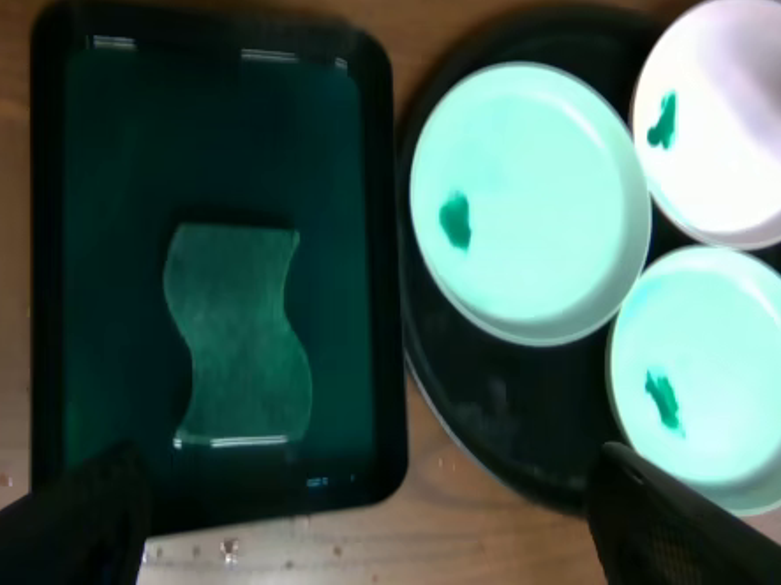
The green sponge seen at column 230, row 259 lies ahead of the gripper tips, along the gripper axis, by two hundred three millimetres.
With respect to the fingers, the white plate seen at column 524, row 162 is located on the right.
To bring the tool in line with the green sponge, nudge it left.
Looking down the gripper's axis, the fingertips are behind the white plate seen at column 524, row 162 by three hundred thirteen millimetres.
